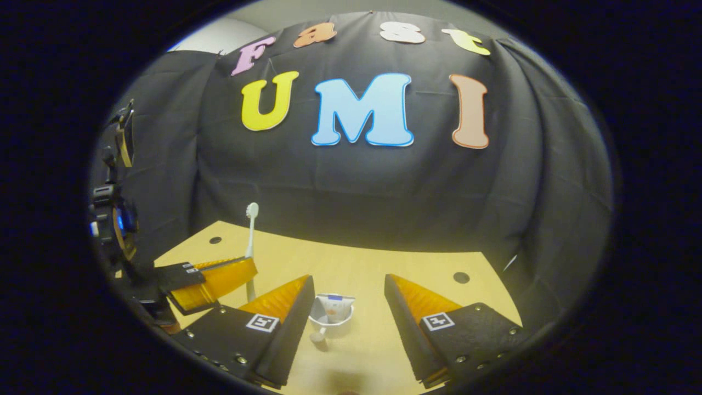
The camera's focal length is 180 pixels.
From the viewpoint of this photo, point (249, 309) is 0.076 metres away.
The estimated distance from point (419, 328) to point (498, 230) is 0.688 metres.
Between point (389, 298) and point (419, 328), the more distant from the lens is point (389, 298).
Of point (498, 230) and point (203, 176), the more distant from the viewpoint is point (203, 176).
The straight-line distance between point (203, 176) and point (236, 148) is 0.316 metres.
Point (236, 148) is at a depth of 0.655 metres.
